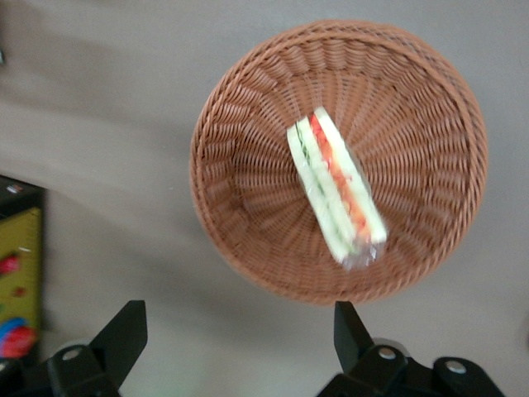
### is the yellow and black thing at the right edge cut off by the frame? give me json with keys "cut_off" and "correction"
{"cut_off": true, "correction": "it's at the left edge, not the right"}

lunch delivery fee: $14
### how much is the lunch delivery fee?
$14

### If the end effector should aim straight at the sandwich at (x=335, y=194), what in-plane move is needed? A rough figure will do.
72 mm to the right; 40 mm up.

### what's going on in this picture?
a wrapped sandwich lies in a round woven basket, with black gripper fingers at the bottom and part of a yellow and black object on the left.

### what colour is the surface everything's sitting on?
light grey

